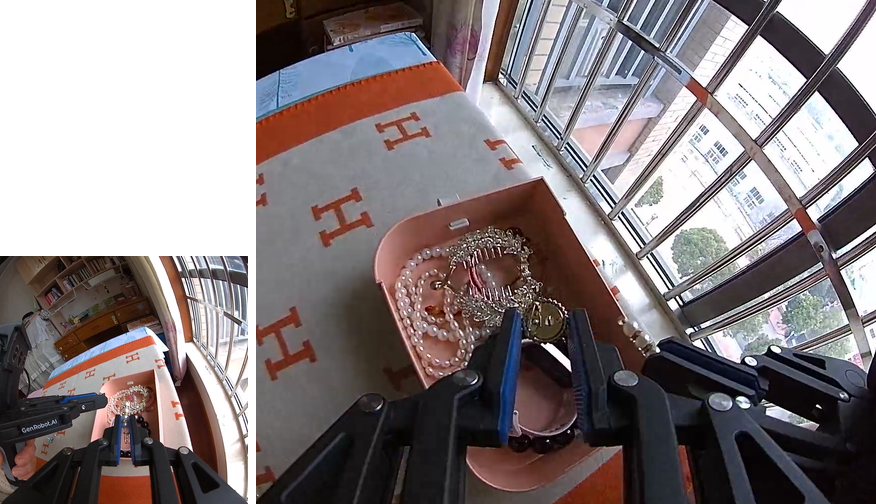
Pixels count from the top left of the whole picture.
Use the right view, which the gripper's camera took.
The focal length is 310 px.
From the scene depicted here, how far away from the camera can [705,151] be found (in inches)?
19.32

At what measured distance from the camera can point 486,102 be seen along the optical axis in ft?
2.725

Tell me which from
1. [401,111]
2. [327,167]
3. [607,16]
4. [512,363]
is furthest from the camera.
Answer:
[607,16]

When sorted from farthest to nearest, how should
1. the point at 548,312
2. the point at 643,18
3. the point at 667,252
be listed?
the point at 667,252, the point at 643,18, the point at 548,312

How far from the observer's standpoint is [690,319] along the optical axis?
681 millimetres

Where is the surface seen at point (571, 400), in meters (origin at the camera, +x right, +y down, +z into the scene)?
(0.006, 0.102, 0.195)

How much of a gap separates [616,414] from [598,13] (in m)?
0.682

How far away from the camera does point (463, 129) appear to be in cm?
28.1

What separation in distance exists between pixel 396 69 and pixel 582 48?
0.465 metres

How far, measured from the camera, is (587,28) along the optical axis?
1.849 feet

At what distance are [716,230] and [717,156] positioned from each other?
143 mm

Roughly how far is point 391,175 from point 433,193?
0.144ft

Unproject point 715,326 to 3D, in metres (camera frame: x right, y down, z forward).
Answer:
(0.331, 0.163, 0.613)

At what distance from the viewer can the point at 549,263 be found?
0.239 meters

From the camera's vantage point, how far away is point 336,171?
213 mm

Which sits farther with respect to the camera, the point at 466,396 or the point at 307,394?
the point at 307,394

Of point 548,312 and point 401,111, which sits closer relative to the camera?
point 548,312

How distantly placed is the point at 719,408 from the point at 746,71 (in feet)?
1.627

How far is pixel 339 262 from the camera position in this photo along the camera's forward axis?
185 mm

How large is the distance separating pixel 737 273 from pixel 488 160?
0.510 meters

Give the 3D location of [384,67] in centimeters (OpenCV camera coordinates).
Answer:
(-22.5, -23.4, 29.1)

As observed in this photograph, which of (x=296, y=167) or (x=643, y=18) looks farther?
(x=643, y=18)

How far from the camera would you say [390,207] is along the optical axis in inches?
8.66
